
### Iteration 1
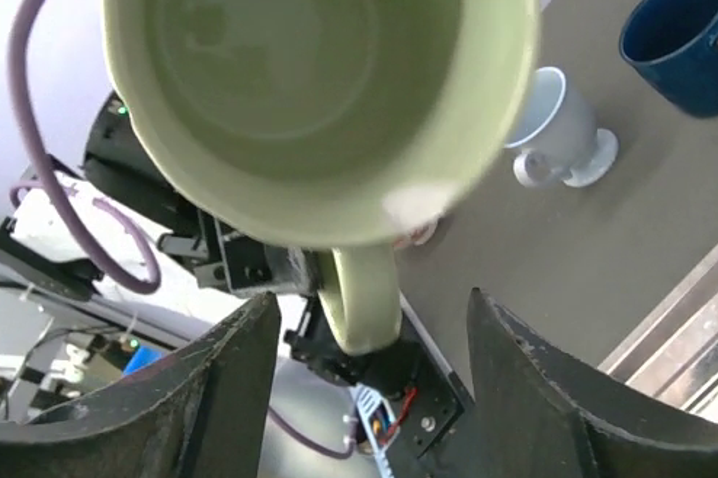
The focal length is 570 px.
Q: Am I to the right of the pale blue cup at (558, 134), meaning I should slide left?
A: No.
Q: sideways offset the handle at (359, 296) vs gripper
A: 0.3cm to the left.

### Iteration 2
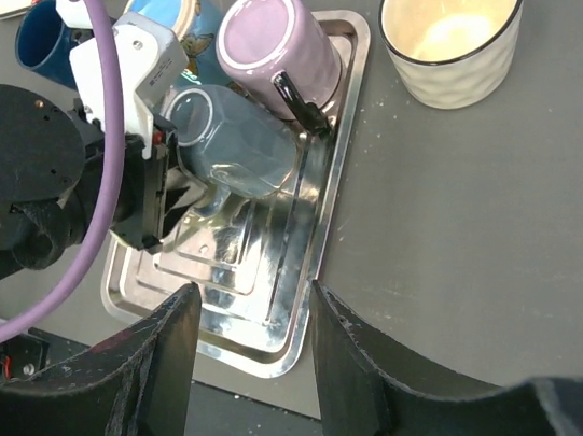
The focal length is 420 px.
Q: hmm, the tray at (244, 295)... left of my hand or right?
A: Left.

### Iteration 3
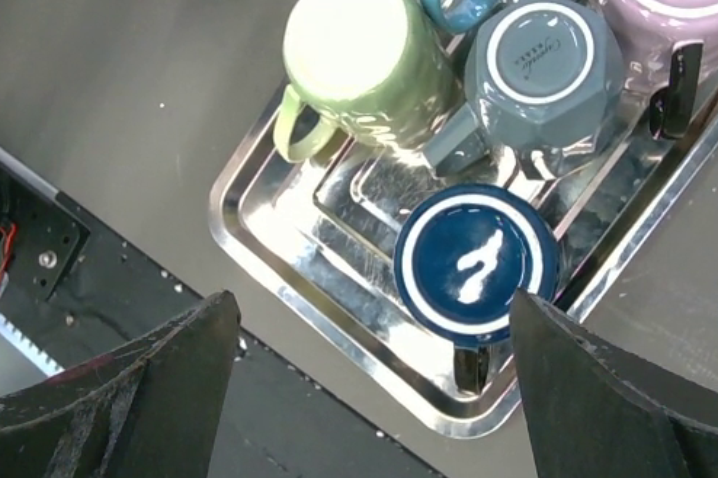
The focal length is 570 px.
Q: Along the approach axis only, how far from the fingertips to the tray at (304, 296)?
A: About 13.7cm.
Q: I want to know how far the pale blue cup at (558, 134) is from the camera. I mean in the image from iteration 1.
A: About 49.6cm.
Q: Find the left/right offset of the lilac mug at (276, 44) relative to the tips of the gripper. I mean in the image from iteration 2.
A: 1.3cm to the right.
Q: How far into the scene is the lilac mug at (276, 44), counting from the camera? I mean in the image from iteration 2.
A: About 33.0cm.
